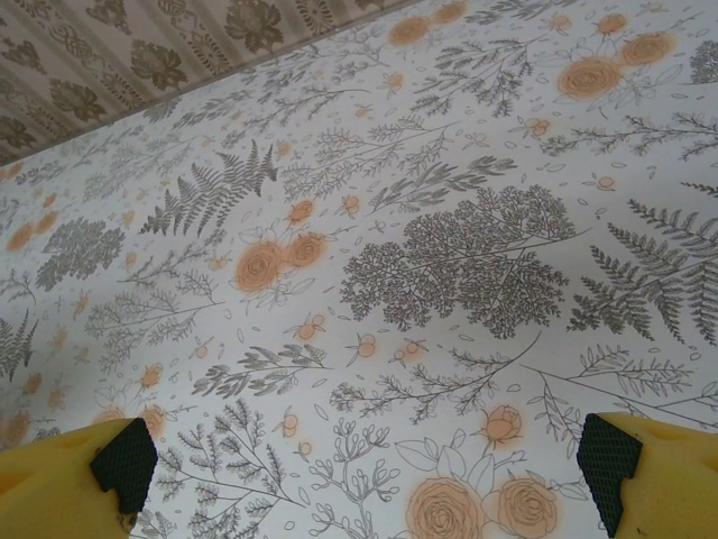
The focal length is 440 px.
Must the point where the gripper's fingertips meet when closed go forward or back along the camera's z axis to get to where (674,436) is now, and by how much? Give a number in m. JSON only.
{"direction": "back", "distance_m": 0.017}

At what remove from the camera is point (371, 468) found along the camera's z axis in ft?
0.807

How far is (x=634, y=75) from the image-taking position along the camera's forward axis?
0.300 m

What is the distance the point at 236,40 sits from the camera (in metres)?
0.510

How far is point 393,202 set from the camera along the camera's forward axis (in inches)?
12.93

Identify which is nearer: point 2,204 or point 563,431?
point 563,431

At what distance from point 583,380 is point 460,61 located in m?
0.278

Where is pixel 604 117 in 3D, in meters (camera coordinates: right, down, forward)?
(0.164, -0.103, 0.295)

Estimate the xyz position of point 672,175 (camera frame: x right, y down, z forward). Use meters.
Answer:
(0.185, -0.056, 0.259)

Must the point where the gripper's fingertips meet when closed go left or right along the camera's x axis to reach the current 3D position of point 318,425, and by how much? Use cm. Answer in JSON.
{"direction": "left", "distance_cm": 2.9}

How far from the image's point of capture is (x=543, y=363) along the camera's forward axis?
9.36 inches

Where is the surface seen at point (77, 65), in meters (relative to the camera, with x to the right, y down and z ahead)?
(-0.354, -0.253, 0.539)

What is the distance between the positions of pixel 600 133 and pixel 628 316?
0.427ft

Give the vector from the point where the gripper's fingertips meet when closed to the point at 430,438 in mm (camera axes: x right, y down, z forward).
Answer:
(36, 58, 149)

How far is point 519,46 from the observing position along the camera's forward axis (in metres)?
0.354

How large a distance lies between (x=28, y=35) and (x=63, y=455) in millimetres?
630

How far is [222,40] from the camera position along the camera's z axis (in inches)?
20.08

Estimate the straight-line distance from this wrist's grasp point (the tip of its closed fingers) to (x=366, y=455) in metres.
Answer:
0.173

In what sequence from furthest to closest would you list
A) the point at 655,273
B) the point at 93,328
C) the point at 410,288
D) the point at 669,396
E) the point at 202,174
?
1. the point at 202,174
2. the point at 93,328
3. the point at 410,288
4. the point at 655,273
5. the point at 669,396

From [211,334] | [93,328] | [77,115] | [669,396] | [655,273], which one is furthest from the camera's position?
[77,115]

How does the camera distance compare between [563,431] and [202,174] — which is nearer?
[563,431]

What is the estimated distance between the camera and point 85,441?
0.078 meters

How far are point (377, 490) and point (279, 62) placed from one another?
43.2cm

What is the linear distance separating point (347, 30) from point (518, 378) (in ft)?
1.282

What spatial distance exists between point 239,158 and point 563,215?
29.8cm

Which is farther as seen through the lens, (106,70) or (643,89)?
(106,70)

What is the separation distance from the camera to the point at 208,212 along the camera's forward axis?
1.332 feet
